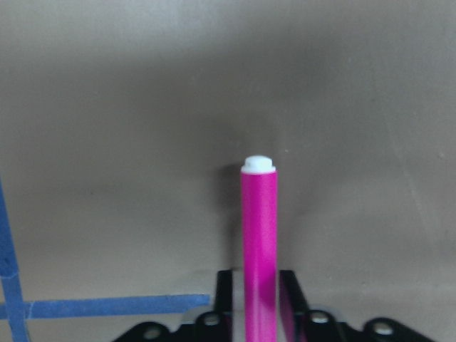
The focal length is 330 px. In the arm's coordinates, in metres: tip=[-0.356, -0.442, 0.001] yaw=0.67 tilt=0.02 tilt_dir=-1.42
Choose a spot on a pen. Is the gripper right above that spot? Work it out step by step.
Pen: pixel (258, 234)
Spot straight below the gripper: (255, 290)
Error right in the picture ≈ 0.000 m
Error up in the picture ≈ 0.033 m
Picture right, in the arm's axes = (cos(yaw), sin(yaw)) = (cos(0.67), sin(0.67)) = (0.784, 0.621)
Picture up, in the arm's axes = (-sin(yaw), cos(yaw)) = (-0.621, 0.784)
Move = error right × picture right + error up × picture up = 0.000 × (0.784, 0.621) + 0.033 × (-0.621, 0.784) = (-0.020, 0.026) m
New position = tip + move = (-0.356, -0.442) + (-0.020, 0.026) = (-0.376, -0.416) m
Length of the move = √((-0.020)² + 0.026²) = 0.033 m
Lined up (within 0.02 m)? 0.033 ≥ 0.02, so no
